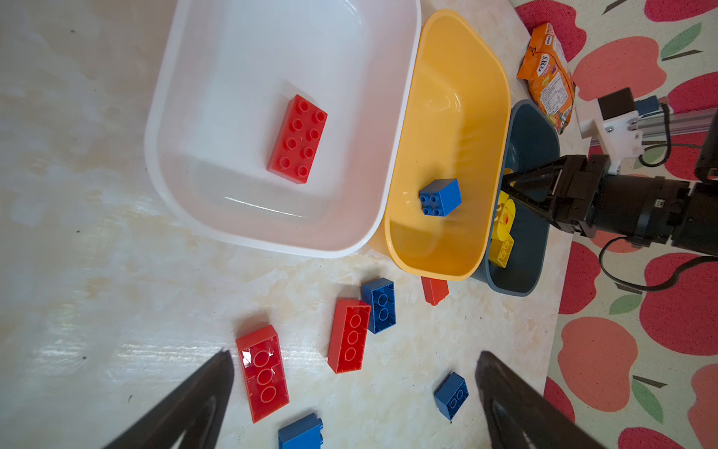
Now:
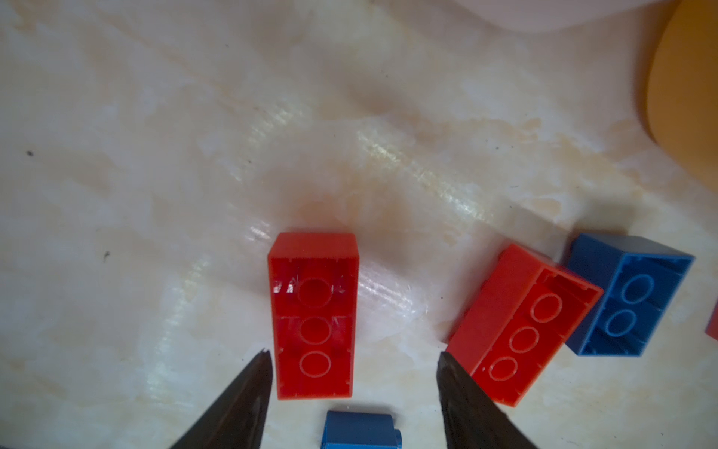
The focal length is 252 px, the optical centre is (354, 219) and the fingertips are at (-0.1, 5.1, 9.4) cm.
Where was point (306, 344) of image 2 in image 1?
[262, 386]
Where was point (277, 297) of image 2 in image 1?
[245, 368]
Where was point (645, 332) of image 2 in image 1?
[393, 313]
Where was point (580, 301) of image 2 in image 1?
[366, 312]
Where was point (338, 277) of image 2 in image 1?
[270, 347]
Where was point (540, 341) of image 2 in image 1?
[359, 335]
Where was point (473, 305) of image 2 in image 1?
[332, 332]
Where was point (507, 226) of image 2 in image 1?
[335, 292]
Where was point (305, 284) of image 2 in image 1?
[256, 356]
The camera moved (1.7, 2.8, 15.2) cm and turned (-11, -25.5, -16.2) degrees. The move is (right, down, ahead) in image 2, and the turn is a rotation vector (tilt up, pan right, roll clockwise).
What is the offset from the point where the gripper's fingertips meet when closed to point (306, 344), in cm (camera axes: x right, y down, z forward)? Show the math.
In image 1: (262, 386)
Lens distortion: small, but non-square pixels can throw off triangulation
Depth by eye ≈ 10.1 cm
Right of the camera ≈ -1.9 cm
Down from the camera ≈ 4.7 cm
From the fingertips = (right, down, depth) − fingertips = (-1.9, 4.7, 10.1) − (-0.1, 5.1, 9.4) = (-1.8, -0.4, 0.7) cm
Would the fingertips close on that exact spot? maybe
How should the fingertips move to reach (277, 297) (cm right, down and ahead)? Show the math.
In image 1: (245, 368)
Lens distortion: small
With the camera's turn undone = (245, 368) rotated by (11, 25.5, 16.2) degrees = (342, 283)
Shift in x = 342 − 277 = 65 px
Pixels from centre = 342 − 354 = -12 px
Depth = (focal length × move right − pixels from centre × move ahead) ÷ shift = (252 × 1.7 − (-12) × 15.2) ÷ 65 = (428.4 − (-182.4)) ÷ 65 = 610.8 ÷ 65 = 9.4 cm
Right of the camera ≈ -2.9 cm
Down from the camera ≈ 2.7 cm
From the fingertips = (right, down, depth) − fingertips = (-2.9, 2.7, 9.4) − (-0.1, 5.1, 9.4) = (-2.8, -2.4, 0.0) cm
Would the fingertips close on that exact spot? no
